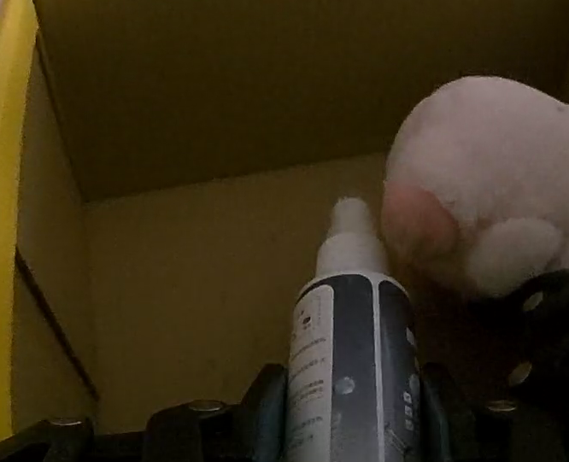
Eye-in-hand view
**Question:** Of the two, point column 353, row 74 and point column 17, row 43, which is closest to the camera?
Options: point column 17, row 43 | point column 353, row 74
**Answer:** point column 17, row 43

**Question:** Out of point column 231, row 58 and point column 378, row 148, which is closer in?
Options: point column 378, row 148 | point column 231, row 58
**Answer:** point column 231, row 58

**Question:** Measure point column 231, row 58 to point column 17, row 43, straight line.
Options: 9 cm | 17 cm | 5 cm | 32 cm
**Answer:** 9 cm

**Question:** In this picture, how far from the camera is point column 357, row 334?
Options: 90 cm | 14 cm | 26 cm | 49 cm
**Answer:** 14 cm

**Question:** How far is point column 336, row 281 from me, looking through this camera?
Options: 16 cm | 8 cm | 4 cm
**Answer:** 16 cm

**Question:** Point column 357, row 334 to point column 353, row 74, how far?
Options: 5 cm | 15 cm | 8 cm
**Answer:** 15 cm

